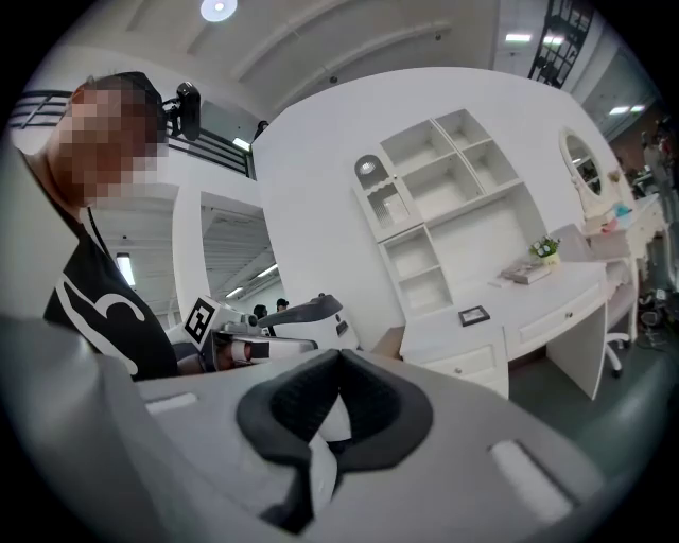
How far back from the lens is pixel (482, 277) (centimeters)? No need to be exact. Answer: 88
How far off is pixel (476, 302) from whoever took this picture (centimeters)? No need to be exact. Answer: 68
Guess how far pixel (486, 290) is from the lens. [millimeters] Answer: 771
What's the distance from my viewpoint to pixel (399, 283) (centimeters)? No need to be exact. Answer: 92
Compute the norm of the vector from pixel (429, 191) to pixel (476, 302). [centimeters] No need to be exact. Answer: 82
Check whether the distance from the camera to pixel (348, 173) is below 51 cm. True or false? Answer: false
